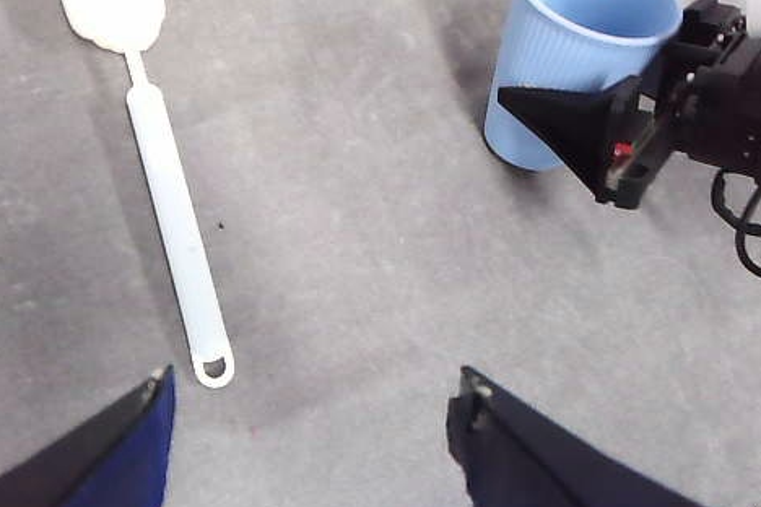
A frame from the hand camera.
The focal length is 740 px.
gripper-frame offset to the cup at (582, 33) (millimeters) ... right: 128, up: 42, forward: 267
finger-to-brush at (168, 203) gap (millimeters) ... 272
